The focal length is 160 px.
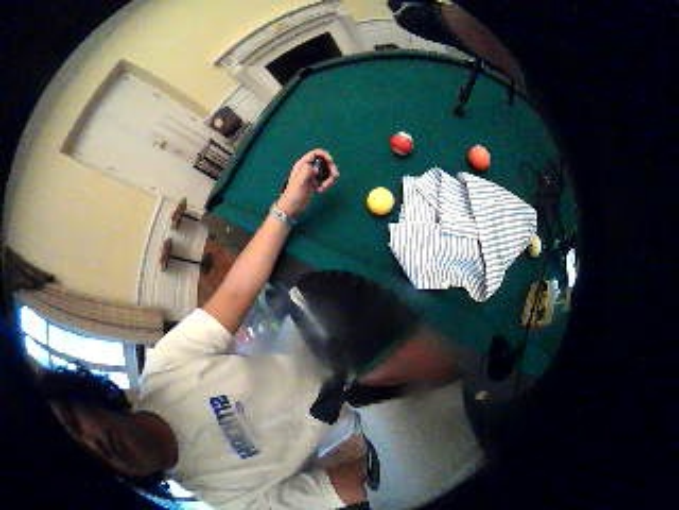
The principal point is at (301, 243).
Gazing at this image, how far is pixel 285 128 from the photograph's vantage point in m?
0.68

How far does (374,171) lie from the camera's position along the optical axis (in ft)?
1.25

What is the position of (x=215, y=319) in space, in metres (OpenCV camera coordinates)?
(-0.199, 0.177, 0.333)

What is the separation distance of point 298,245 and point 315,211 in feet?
0.38

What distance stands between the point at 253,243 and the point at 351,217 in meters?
0.24

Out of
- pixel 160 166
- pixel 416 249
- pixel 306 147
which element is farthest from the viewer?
pixel 160 166

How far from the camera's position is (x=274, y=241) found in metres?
0.38

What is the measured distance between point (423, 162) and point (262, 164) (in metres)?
0.63

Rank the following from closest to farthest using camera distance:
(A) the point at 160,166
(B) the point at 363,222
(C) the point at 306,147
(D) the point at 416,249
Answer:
1. (D) the point at 416,249
2. (B) the point at 363,222
3. (C) the point at 306,147
4. (A) the point at 160,166

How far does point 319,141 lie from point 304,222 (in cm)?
31.8

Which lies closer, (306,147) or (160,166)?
(306,147)

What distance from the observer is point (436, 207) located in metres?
0.26

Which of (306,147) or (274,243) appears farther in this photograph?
(306,147)

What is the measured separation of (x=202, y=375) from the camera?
0.23 m

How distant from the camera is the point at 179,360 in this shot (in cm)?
23.4

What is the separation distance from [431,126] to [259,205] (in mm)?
630

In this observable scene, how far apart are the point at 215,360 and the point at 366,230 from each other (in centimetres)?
44.3

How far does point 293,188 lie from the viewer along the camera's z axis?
0.34m

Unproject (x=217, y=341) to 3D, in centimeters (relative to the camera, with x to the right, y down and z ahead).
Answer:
(-19.0, 22.2, 31.2)

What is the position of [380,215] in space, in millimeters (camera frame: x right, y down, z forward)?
(181, -64, 347)

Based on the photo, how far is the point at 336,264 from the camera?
34.3 cm

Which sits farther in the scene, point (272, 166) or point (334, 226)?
point (272, 166)

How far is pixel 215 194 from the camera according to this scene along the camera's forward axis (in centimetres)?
80.6
